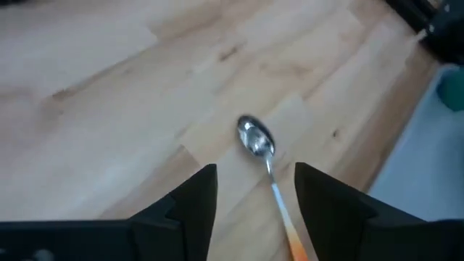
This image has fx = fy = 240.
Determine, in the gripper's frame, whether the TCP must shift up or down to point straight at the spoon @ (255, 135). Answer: Down.
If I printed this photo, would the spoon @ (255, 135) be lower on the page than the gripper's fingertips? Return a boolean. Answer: False.
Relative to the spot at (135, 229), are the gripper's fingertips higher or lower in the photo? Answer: Higher.
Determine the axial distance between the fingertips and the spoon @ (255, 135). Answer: Approx. 12.7 cm.
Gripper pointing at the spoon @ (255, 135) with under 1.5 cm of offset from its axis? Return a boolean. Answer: False
